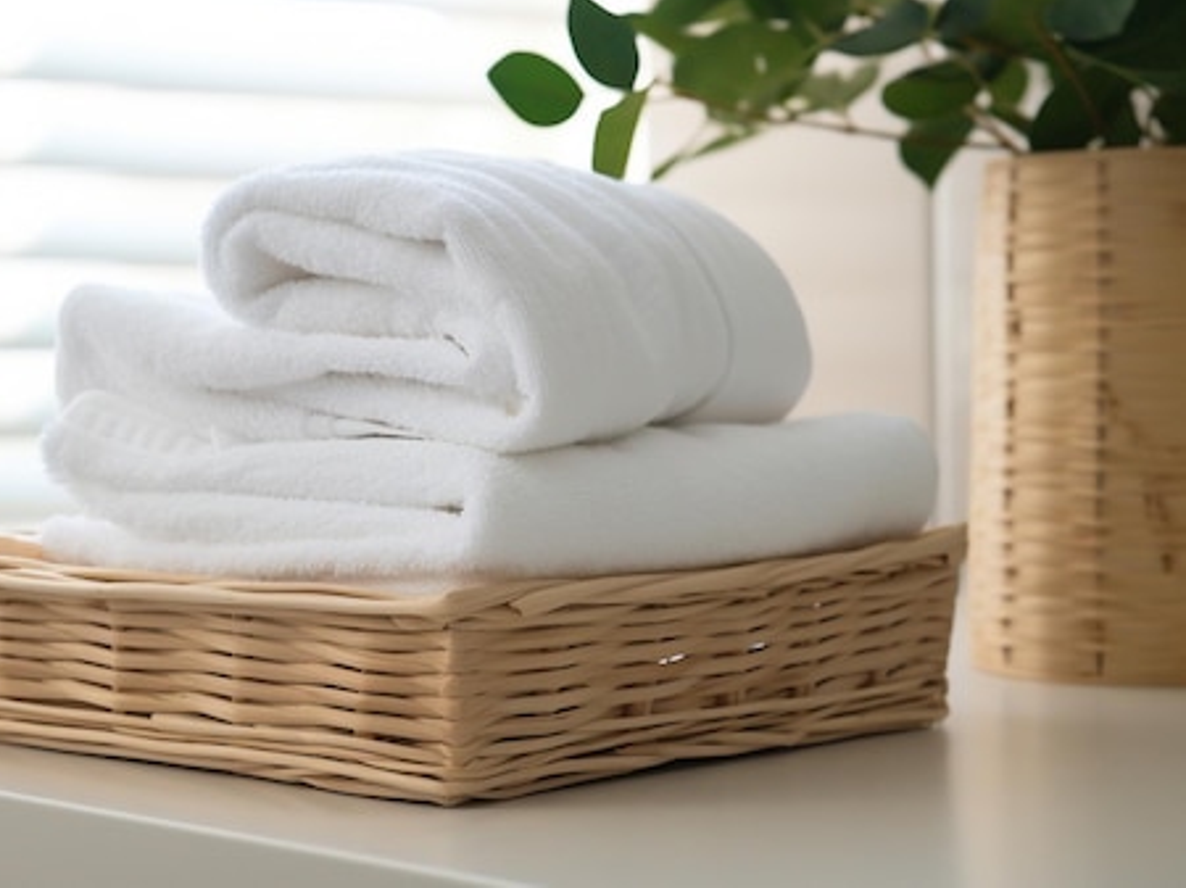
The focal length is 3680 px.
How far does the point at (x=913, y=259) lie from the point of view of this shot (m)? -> approx. 1.99 m
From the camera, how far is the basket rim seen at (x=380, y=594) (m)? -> approx. 1.22 m
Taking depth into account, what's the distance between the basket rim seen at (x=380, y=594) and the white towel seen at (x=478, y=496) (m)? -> approx. 0.05 m
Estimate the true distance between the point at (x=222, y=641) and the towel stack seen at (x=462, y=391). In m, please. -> approx. 0.12 m
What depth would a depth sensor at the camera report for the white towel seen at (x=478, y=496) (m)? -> approx. 1.21 m
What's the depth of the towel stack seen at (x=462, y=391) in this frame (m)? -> approx. 1.25 m
